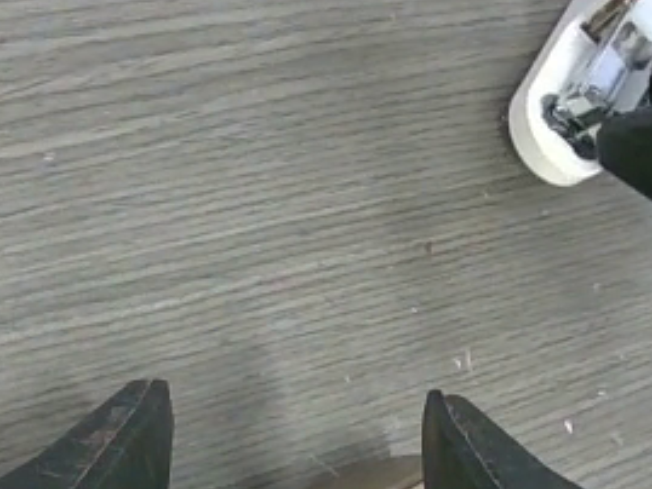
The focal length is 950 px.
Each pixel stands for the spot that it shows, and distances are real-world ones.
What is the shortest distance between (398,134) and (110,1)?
72mm

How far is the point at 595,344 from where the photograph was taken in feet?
0.790

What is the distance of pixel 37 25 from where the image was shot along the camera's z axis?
0.198 metres

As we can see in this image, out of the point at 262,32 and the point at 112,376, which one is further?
the point at 262,32

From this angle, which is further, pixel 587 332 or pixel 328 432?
pixel 587 332

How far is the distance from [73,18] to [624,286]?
15.0cm

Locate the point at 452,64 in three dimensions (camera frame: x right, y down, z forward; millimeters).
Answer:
(31, -44, 238)

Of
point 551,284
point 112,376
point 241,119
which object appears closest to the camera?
point 112,376

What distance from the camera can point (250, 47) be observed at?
217mm

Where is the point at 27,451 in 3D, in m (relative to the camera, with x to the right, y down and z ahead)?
(-0.058, 0.040, 0.182)

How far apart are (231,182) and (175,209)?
14mm

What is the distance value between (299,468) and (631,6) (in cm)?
13.9

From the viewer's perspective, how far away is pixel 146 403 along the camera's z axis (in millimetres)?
131

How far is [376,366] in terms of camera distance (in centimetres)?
21.5

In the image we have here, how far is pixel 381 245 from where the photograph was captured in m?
0.221

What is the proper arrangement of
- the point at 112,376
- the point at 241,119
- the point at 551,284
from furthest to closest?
1. the point at 551,284
2. the point at 241,119
3. the point at 112,376

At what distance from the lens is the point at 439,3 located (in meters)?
0.239

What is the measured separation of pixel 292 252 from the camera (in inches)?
8.34

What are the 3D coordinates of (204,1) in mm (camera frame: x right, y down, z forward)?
(-27, -54, 214)

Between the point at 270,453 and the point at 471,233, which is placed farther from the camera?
the point at 471,233

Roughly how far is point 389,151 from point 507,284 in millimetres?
44

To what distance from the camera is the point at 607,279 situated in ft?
0.807

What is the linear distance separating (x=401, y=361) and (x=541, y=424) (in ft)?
0.135
